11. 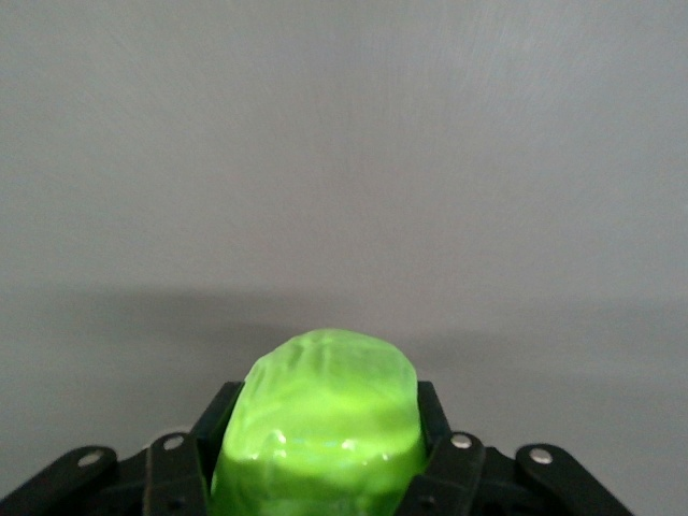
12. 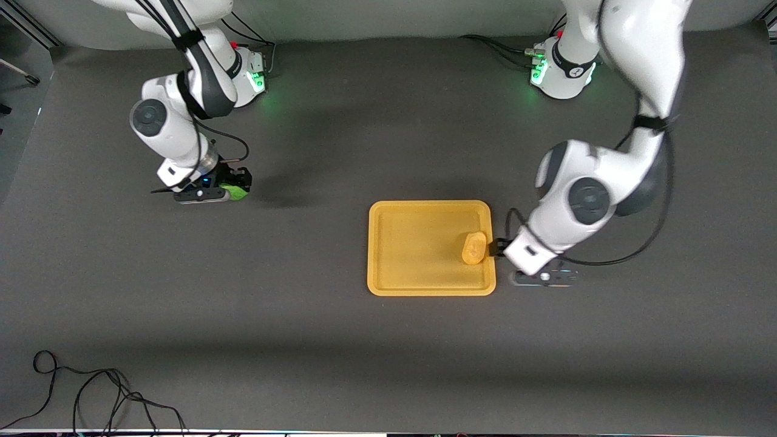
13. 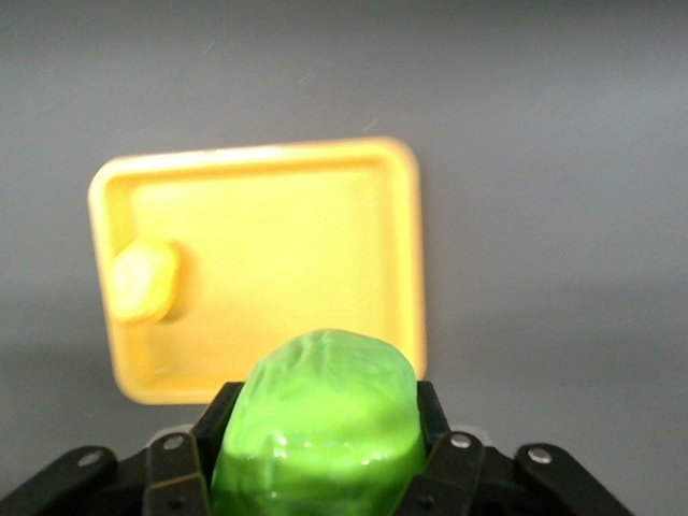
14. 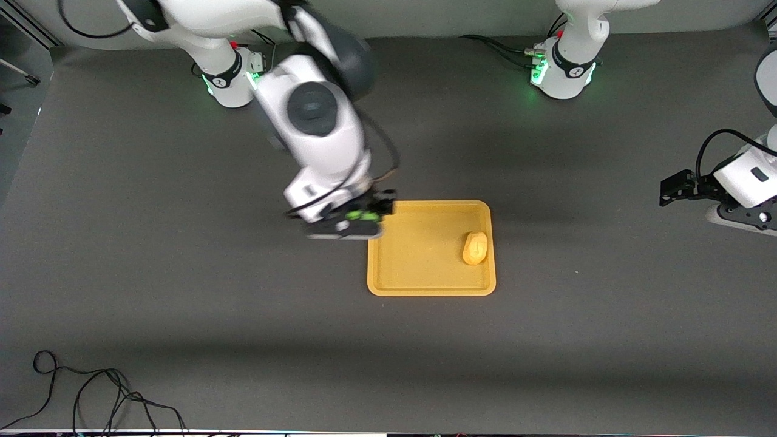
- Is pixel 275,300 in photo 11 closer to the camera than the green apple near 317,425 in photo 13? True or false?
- False
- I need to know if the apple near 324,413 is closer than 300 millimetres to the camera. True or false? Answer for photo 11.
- True
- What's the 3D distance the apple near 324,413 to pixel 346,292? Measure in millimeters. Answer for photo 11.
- 141 millimetres
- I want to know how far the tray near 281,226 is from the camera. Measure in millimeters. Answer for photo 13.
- 439 millimetres
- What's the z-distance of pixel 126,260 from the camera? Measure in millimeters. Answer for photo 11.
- 259 millimetres
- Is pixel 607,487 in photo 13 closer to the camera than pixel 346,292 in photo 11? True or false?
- False
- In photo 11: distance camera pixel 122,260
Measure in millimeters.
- 259 millimetres
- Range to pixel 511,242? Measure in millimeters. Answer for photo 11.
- 250 millimetres
